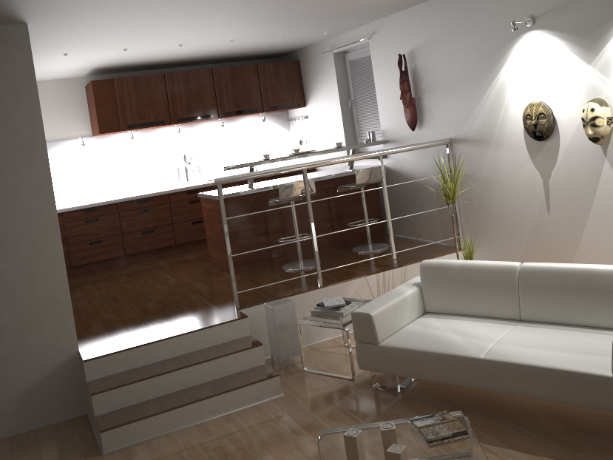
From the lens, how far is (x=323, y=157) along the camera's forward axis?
332 inches

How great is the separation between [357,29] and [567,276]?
4.04 metres

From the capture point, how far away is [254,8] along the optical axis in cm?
501

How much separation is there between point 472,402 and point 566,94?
2.30 m

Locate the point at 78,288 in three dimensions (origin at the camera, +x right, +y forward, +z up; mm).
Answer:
(-2403, 6909, -601)

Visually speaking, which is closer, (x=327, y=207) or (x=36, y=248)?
(x=36, y=248)

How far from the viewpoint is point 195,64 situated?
840 cm

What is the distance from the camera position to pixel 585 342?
148 inches

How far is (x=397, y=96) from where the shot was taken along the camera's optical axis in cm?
663

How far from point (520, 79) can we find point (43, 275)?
3.88 m

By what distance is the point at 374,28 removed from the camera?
674cm

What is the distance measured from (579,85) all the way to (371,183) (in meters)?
2.38

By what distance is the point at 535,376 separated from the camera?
3.61 metres

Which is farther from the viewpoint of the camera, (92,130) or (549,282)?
(92,130)

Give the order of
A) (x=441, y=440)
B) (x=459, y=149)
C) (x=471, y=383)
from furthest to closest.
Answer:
(x=459, y=149) → (x=471, y=383) → (x=441, y=440)

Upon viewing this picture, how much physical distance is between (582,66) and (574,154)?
2.13 feet

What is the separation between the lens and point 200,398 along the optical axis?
4405 mm

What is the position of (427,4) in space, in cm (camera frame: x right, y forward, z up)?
(113, 588, 210)

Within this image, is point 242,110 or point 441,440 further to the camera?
point 242,110

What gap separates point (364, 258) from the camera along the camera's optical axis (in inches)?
251

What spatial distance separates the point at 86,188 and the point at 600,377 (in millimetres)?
6445

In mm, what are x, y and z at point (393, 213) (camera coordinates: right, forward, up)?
(961, 7184, 189)

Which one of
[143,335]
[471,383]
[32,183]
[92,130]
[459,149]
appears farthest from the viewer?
[92,130]
